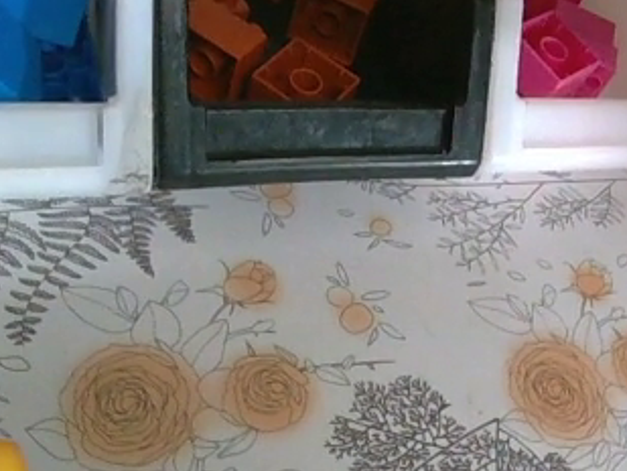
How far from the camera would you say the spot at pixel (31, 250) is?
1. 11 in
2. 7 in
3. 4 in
1
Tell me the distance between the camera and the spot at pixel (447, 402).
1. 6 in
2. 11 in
2
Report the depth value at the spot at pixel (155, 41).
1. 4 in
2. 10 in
2
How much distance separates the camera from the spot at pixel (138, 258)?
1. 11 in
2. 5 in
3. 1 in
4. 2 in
1
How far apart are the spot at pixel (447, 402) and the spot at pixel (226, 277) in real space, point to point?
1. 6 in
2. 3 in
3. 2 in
2
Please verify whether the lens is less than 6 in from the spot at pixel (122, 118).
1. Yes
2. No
2
